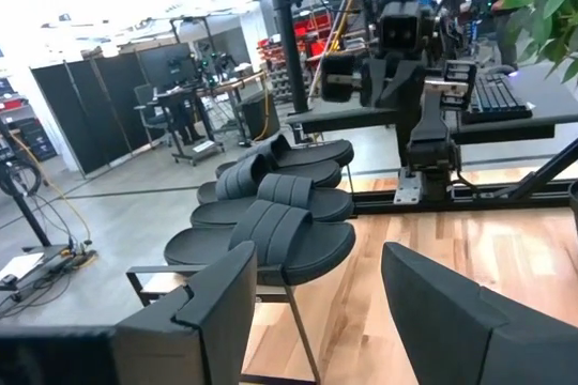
[request] Is the textured footbed located at column 332, row 206 less than 20 centimetres away from the gripper tips or not?
[reply] nope
